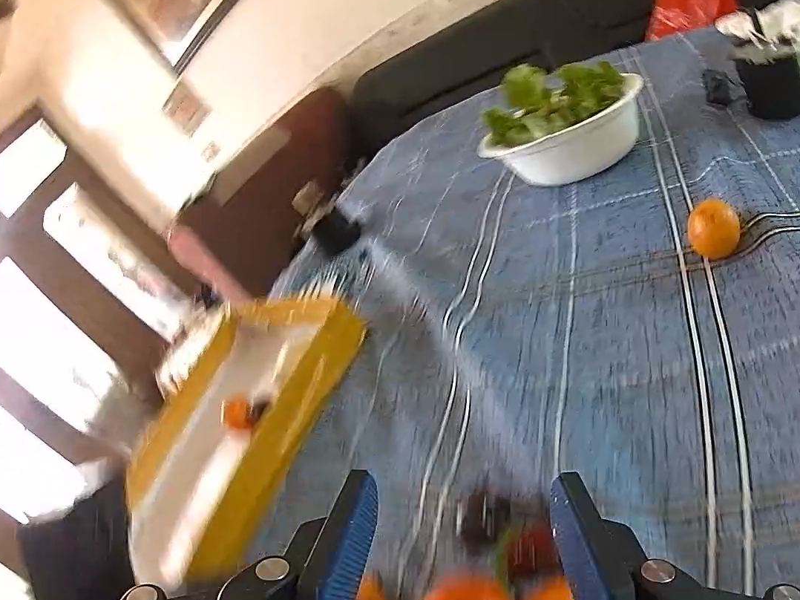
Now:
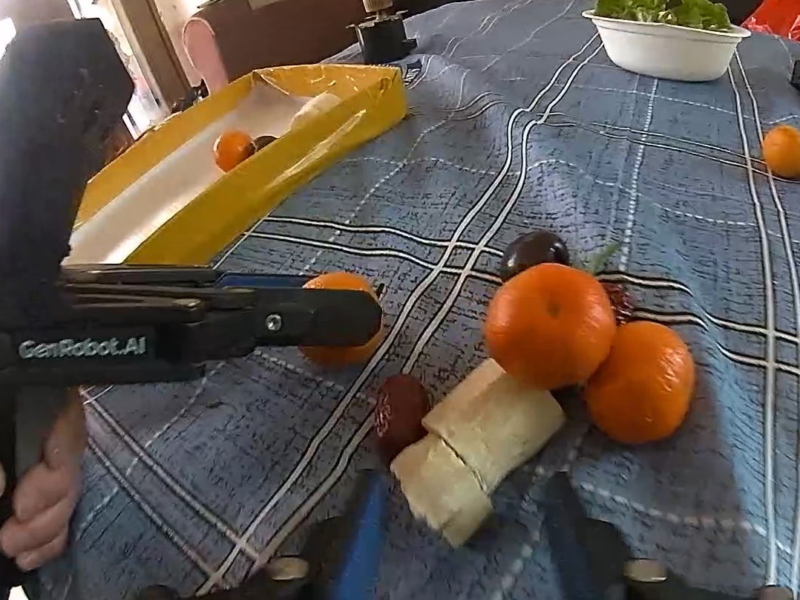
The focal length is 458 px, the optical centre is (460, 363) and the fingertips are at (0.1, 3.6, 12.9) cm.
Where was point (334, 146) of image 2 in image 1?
[313, 401]
